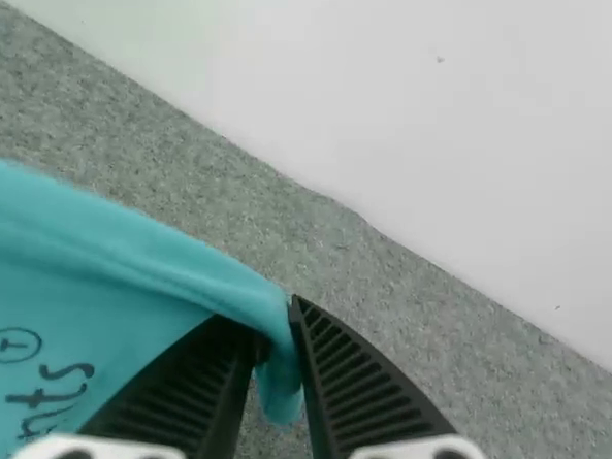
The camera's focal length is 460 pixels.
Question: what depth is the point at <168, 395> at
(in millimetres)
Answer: approx. 90 millimetres

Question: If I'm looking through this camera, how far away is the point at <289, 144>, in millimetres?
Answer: approx. 351 millimetres

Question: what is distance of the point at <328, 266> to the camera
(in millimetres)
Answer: approx. 311 millimetres

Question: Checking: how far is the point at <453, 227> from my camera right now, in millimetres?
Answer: approx. 373 millimetres

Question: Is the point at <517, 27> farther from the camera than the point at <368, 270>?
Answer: no

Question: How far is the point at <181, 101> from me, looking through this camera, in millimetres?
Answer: approx. 329 millimetres

